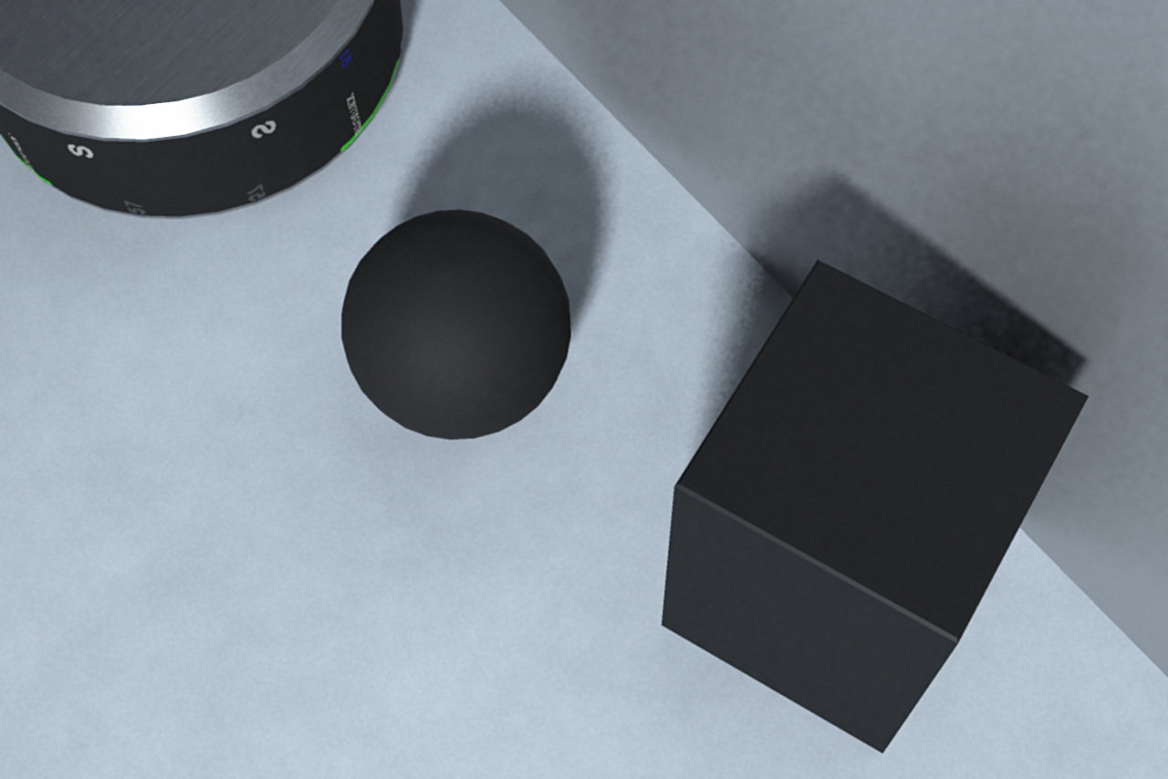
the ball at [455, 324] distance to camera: 0.257 metres
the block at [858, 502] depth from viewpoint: 0.214 metres
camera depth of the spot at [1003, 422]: 0.218 metres
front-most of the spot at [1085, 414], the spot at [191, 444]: the spot at [1085, 414]
